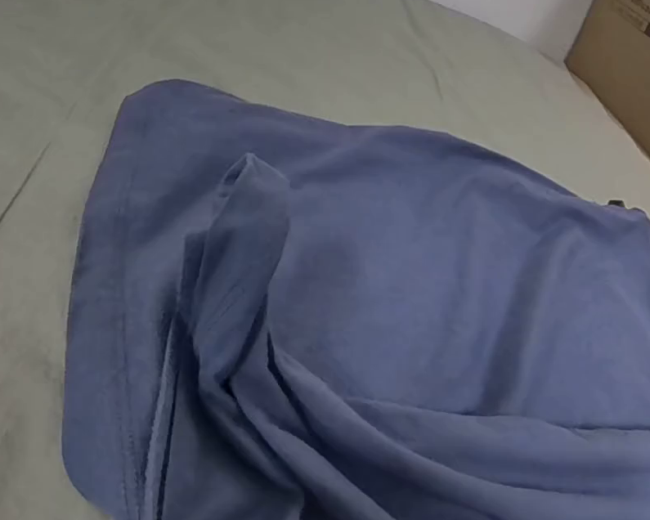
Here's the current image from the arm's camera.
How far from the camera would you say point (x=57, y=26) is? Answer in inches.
around 13.5 in
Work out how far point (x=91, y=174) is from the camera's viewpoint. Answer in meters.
around 0.220 m
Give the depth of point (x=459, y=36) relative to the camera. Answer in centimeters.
around 70.6 cm
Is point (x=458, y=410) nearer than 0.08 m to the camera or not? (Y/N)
N
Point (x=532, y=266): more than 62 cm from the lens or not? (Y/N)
N
